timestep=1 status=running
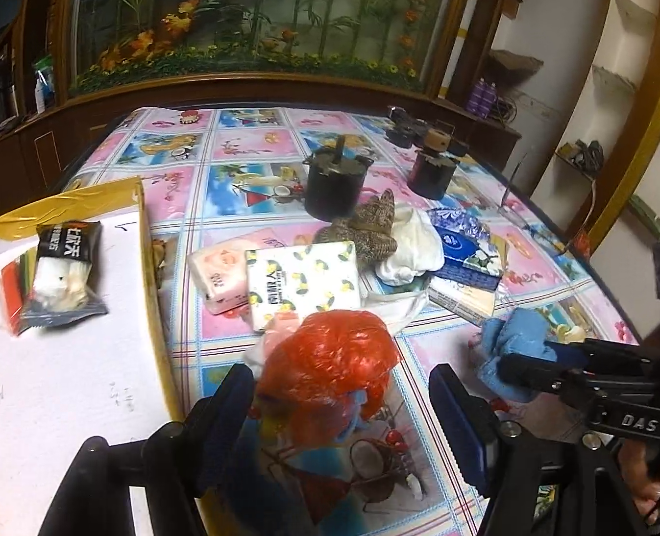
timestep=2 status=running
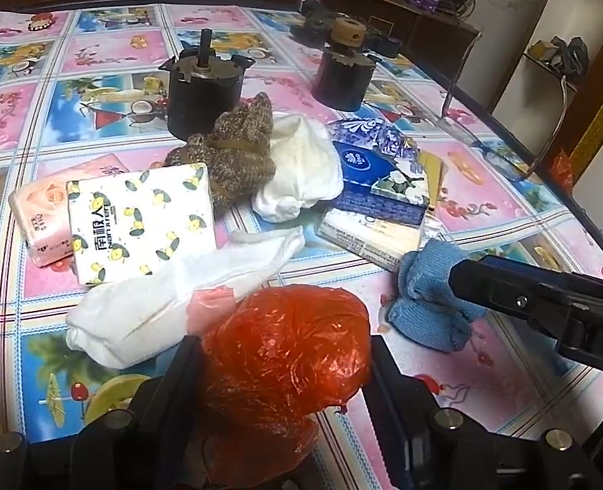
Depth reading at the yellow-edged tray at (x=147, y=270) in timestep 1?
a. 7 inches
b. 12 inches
a.
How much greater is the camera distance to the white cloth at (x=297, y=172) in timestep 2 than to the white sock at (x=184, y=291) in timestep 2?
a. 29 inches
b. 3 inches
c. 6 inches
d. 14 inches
b.
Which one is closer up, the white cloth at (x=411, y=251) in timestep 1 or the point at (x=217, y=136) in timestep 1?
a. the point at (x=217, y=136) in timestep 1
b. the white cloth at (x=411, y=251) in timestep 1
b.
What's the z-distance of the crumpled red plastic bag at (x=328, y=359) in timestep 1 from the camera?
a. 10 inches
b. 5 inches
b.
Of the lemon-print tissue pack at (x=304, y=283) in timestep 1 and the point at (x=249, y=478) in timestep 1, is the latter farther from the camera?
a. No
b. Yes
a.
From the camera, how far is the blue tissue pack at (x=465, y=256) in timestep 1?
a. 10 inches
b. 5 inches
a.
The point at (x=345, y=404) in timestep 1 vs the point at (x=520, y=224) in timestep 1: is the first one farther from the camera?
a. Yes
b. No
b.
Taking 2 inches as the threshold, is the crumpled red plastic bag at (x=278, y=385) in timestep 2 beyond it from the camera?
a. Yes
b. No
a.
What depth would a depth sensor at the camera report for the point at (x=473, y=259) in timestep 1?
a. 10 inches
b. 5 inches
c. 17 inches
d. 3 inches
a.
